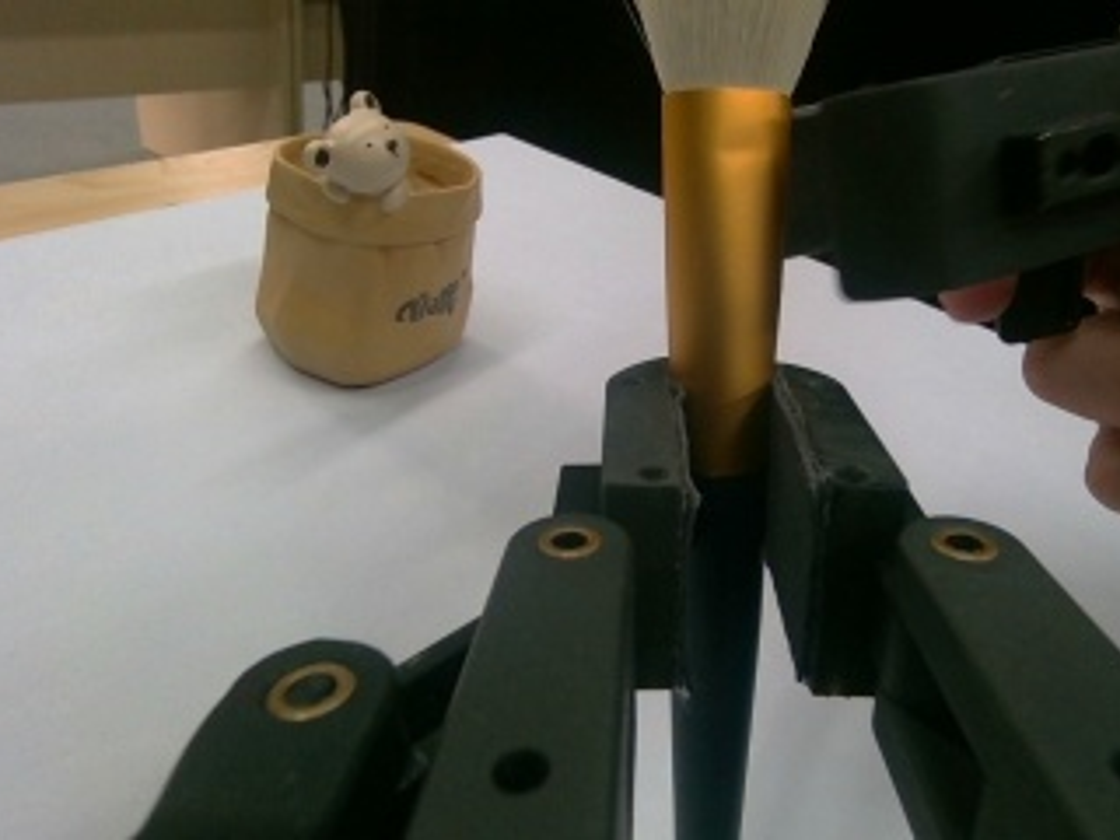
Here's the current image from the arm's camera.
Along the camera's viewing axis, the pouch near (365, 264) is 10.6 inches out.
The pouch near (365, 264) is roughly 2.9 inches across.
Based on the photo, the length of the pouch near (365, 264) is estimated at 4.0 inches.
